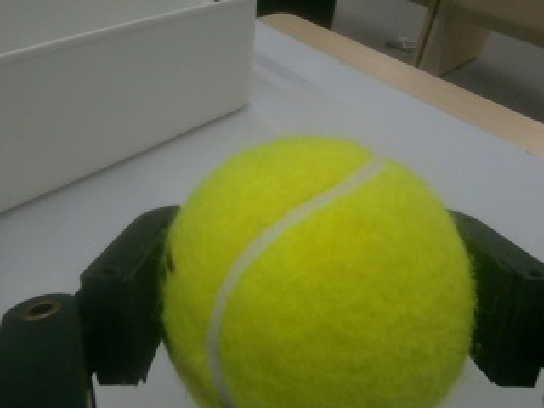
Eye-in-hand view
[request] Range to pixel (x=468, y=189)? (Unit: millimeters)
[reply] 269 mm
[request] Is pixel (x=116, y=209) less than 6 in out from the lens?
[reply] no
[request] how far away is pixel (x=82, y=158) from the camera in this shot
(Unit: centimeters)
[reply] 24.3 cm
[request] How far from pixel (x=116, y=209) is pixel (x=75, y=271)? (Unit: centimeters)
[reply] 4.8 cm
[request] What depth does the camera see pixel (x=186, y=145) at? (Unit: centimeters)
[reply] 28.9 cm
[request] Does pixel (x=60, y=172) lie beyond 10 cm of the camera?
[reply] yes
